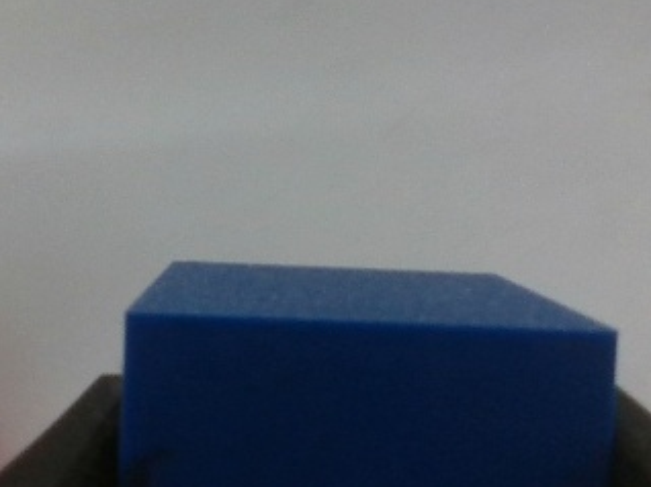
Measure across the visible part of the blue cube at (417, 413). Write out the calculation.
Physical size ≈ 5.1 cm
Edge pixels: (123, 413), (613, 413)
Apparent size = 613 - 123 = 490 px
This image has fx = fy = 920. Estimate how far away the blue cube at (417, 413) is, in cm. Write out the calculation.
Distance from the camera = focal length × physical size / apparent size = 920 × 5.1 / 490 = 9.6 cm
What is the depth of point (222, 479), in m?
0.095
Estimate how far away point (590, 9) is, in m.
0.353
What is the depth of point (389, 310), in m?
0.113
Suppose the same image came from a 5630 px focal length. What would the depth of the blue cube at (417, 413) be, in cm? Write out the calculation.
Distance from the camera = focal length × physical size / apparent size = 5630 × 5.1 / 490 = 58.6 cm
